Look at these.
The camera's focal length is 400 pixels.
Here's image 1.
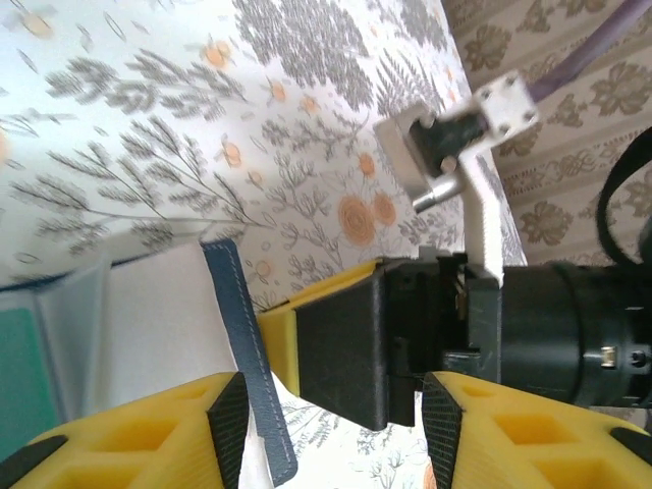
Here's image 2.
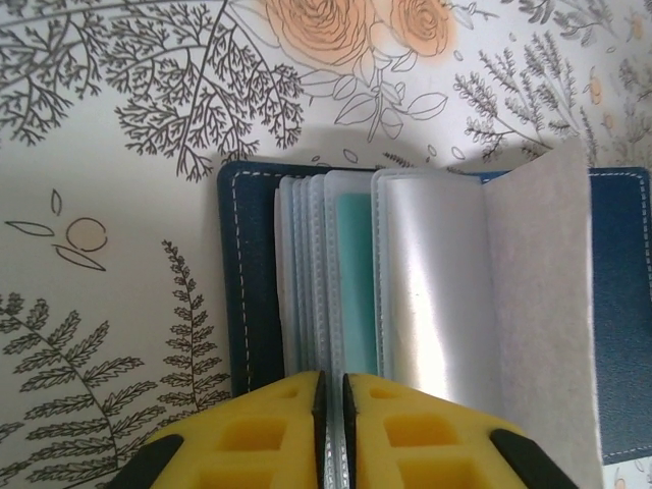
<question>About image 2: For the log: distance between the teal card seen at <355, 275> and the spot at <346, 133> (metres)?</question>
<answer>0.045 m</answer>
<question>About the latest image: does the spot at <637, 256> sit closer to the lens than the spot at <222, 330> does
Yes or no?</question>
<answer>no</answer>
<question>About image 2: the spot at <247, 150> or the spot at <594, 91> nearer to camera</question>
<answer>the spot at <247, 150></answer>
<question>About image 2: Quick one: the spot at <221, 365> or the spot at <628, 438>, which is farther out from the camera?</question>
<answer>the spot at <628, 438></answer>
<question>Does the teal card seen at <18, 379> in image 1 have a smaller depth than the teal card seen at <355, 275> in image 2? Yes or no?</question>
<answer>no</answer>
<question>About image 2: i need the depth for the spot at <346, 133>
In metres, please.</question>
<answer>0.119 m</answer>
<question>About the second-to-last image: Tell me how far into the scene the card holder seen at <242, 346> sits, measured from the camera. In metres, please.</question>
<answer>0.161 m</answer>
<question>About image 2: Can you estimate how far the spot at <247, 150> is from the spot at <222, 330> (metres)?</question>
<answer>0.046 m</answer>
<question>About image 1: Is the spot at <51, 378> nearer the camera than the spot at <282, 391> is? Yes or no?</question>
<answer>yes</answer>
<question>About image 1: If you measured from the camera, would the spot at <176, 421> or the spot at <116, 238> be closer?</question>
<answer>the spot at <176, 421></answer>
